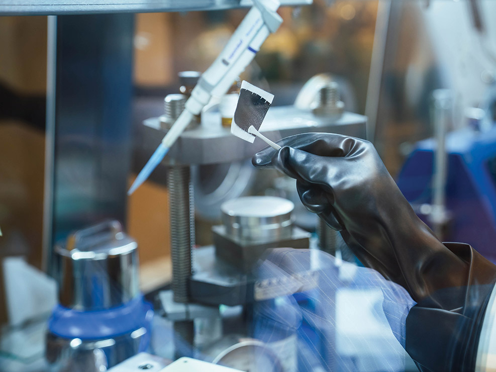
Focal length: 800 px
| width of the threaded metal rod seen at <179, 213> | 1 in. |
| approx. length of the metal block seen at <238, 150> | 10 in. |
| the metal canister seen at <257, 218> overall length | 3 in. |
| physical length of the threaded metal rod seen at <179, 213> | 10 in. |
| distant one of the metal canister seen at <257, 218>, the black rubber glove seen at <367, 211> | The metal canister. |
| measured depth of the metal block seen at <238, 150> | 36 in. |
